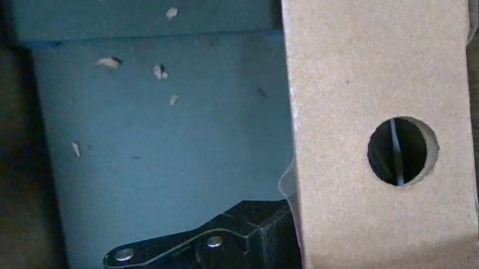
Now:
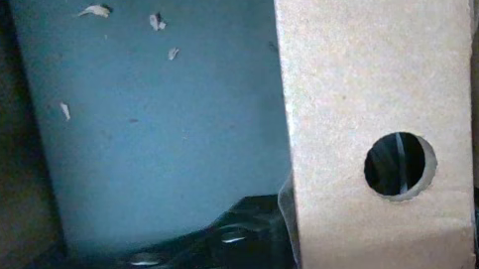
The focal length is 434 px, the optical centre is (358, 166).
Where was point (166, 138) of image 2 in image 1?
[165, 174]
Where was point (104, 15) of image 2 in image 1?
[114, 66]
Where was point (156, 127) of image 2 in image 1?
[156, 164]
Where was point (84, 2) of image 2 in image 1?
[98, 56]
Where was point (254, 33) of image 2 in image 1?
[246, 82]
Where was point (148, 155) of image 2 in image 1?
[148, 189]
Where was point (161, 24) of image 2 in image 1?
[163, 74]
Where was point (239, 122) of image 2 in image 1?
[231, 159]
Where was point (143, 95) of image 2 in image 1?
[146, 136]
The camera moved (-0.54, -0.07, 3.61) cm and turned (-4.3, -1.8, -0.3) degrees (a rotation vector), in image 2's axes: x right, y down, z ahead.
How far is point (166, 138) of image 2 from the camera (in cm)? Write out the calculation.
Match in image 1: (165, 174)
Lens distortion: small
Corrected for the turn = (165, 174) rotated by (4.3, 1.8, 0.3) degrees = (181, 141)
Disparity in x = 181 - 166 = 15 px
Pixels from centre = 181 - 358 = -177 px
Depth = (focal length * move right - pixels from centre * move ahead) / disparity = (434 * (-0.54) - (-177) * 3.61) / 15 = (-234.36 - (-638.97)) / 15 = 404.61 / 15 = 27.0 cm
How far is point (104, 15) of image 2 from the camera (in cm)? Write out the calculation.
Match in image 1: (114, 66)
Lens distortion: small
Corrected for the turn = (114, 66) rotated by (4.3, 1.8, 0.3) degrees = (128, 32)
Disparity in x = 128 - 104 = 24 px
Pixels from centre = 128 - 358 = -230 px
Depth = (focal length * move right - pixels from centre * move ahead) / disparity = (434 * (-0.54) - (-230) * 3.61) / 24 = (-234.36 - (-830.3)) / 24 = 595.94 / 24 = 24.8 cm
